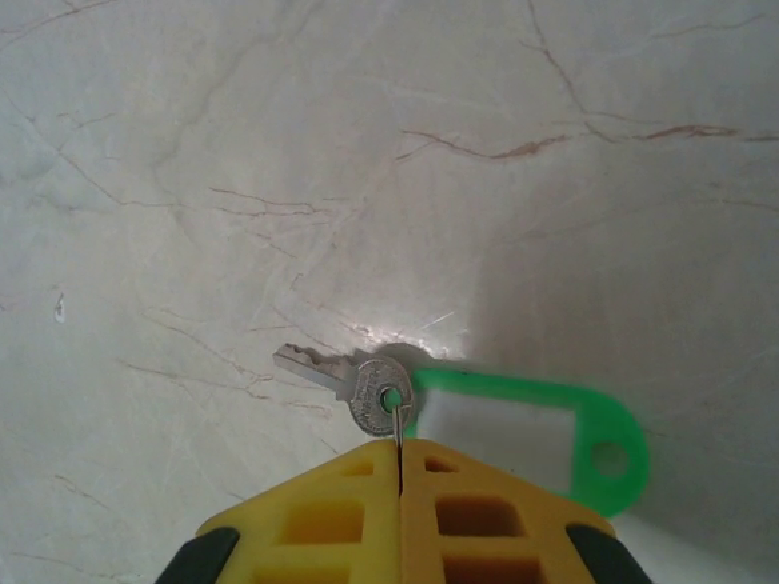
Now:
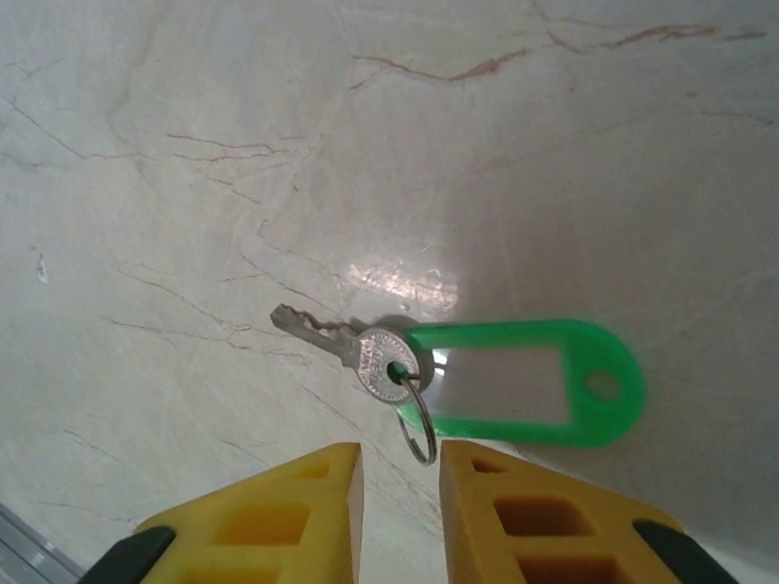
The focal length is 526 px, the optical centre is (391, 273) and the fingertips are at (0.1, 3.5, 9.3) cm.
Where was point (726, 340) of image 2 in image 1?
[747, 410]
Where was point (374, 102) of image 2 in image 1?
[418, 172]
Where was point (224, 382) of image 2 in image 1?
[238, 431]
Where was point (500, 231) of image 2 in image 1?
[532, 297]
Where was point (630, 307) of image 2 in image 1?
[653, 375]
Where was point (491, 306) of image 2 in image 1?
[517, 367]
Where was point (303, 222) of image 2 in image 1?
[338, 278]
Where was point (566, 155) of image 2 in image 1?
[597, 231]
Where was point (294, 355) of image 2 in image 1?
[315, 407]
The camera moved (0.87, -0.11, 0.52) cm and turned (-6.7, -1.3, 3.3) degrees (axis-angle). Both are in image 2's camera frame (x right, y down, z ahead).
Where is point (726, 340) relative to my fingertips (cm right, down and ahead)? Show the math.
Match in image 1: (747, 410)
Lens distortion: small
Without the rotation = (747, 410) rotated by (6.7, 1.3, -3.3) degrees = (762, 327)
Disparity in x = 762 − 726 = 36 px
Pixels from centre = 762 − 391 = 371 px
Depth = (focal length × move right − pixels from centre × move ahead) / disparity = (526 × 0.87 − 371 × 0.52) / 36 = (457.62 − 192.92) / 36 = 264.7 / 36 = 7.4 cm
Right of the camera = (x − centre x) × depth / focal length = (726 − 391) × 7.4 / 526 = 4.7 cm
Down from the camera = (y − centre y) × depth / focal length = (340 − 273) × 7.4 / 526 = 0.9 cm
Offset = (right, down, depth) − fingertips = (4.7, 0.9, 7.4) − (0.1, 3.5, 9.3) = (4.6, -2.6, -1.9) cm
Between the fingers? no
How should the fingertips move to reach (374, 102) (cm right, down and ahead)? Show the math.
Match in image 1: (418, 172)
Lens distortion: small
Without the rotation = (418, 172) rotated by (6.7, 1.3, -3.3) degrees = (423, 104)
Disparity in x = 423 − 374 = 49 px
Pixels from centre = 423 − 391 = 32 px
Depth = (focal length × move right − pixels from centre × move ahead) / disparity = (526 × 0.87 − 32 × 0.52) / 49 = (457.62 − 16.64) / 49 = 440.98 / 49 = 9.0 cm
Right of the camera = (x − centre x) × depth / focal length = (374 − 391) × 9.0 / 526 = -0.3 cm
Down from the camera = (y − centre y) × depth / focal length = (102 − 273) × 9.0 / 526 = -2.9 cm
Offset = (right, down, depth) − fingertips = (-0.3, -2.9, 9.0) − (0.1, 3.5, 9.3) = (-0.4, -6.4, -0.3) cm
Between the fingers? no
